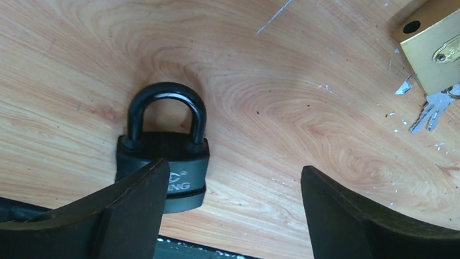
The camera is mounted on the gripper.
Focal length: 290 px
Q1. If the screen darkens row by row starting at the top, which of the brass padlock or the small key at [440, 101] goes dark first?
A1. The brass padlock.

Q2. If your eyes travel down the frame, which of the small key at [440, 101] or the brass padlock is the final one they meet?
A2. The small key.

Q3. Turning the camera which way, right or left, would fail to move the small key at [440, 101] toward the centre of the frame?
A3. Left.

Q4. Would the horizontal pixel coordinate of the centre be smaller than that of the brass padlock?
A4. Yes.

